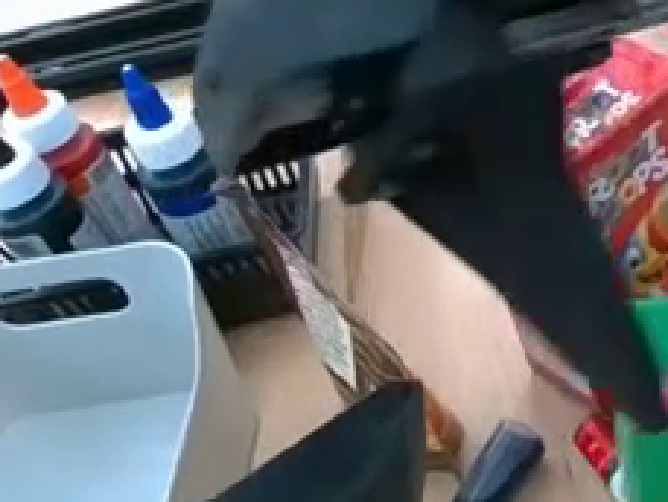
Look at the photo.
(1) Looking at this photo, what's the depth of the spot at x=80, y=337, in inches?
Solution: 15.9 in
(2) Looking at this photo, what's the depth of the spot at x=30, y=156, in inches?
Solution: 16.3 in
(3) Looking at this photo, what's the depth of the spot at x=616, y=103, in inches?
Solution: 11.2 in
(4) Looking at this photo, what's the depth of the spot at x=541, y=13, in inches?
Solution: 7.1 in
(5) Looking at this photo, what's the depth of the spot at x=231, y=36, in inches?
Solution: 6.1 in
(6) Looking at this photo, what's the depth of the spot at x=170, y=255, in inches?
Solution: 14.6 in
